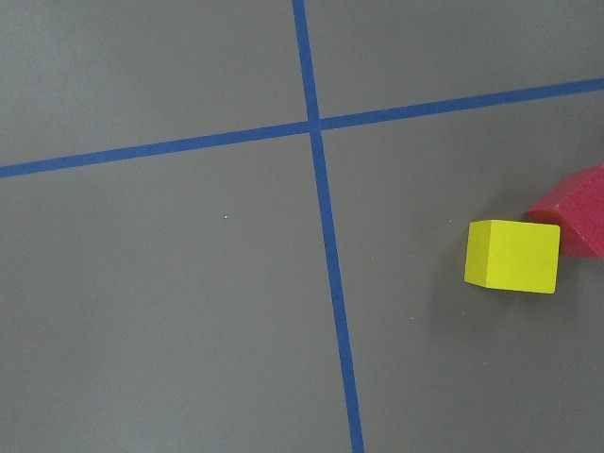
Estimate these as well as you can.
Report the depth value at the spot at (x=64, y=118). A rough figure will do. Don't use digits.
thirty-nine centimetres
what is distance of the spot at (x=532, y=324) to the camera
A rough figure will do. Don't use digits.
thirty-six centimetres
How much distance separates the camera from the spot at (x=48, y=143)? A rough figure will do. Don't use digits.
thirty-nine centimetres
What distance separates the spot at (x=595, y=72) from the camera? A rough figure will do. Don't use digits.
thirty-six centimetres
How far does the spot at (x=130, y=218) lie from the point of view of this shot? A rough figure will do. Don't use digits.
thirty-eight centimetres
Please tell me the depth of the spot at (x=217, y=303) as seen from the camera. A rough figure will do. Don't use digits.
thirty-eight centimetres
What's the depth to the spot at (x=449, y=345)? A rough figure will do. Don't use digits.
thirty-seven centimetres
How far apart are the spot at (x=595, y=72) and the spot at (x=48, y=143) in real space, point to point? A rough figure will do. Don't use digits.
forty-seven centimetres
